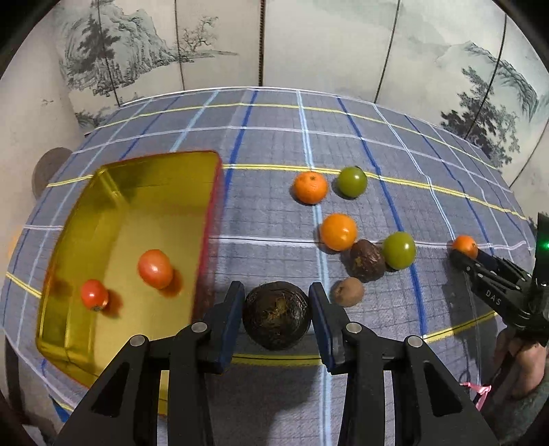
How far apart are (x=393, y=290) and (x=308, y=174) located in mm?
150

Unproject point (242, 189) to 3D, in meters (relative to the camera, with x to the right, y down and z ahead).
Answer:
(-0.038, -0.050, 0.241)

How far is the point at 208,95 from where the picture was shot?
0.425 m

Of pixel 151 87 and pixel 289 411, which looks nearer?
pixel 289 411

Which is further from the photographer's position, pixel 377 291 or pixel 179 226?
pixel 179 226

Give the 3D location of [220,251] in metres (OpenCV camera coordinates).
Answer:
(-0.052, 0.018, 0.195)

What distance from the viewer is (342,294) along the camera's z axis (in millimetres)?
157

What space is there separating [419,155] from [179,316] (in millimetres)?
464

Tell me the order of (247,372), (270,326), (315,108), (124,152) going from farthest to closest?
1. (315,108)
2. (124,152)
3. (247,372)
4. (270,326)

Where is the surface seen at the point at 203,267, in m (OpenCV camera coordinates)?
(-0.049, 0.024, 0.138)

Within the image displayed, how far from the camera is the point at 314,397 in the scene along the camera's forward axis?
12.6 centimetres

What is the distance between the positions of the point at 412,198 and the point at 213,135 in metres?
0.322

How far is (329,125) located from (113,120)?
0.547 m

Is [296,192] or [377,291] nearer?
[377,291]

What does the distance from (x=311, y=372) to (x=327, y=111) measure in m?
0.452

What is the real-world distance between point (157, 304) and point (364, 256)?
18.7 cm

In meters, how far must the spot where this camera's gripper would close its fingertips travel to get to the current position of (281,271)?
0.057

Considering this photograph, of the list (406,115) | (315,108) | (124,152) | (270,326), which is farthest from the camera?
(406,115)

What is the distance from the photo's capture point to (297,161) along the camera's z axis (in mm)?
276

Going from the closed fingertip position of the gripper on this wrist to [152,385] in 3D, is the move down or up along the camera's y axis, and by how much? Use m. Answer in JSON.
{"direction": "down", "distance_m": 0.021}

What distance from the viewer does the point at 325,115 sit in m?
0.373

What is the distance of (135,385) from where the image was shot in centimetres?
4.1

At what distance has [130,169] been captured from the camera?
0.208 metres

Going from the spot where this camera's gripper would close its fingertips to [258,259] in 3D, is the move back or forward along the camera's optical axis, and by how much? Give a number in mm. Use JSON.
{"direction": "forward", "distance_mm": 62}

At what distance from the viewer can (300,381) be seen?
13.4 centimetres

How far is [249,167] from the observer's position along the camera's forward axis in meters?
0.264

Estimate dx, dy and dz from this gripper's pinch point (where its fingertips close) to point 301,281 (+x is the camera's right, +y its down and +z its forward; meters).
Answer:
(0.024, 0.009, 0.052)
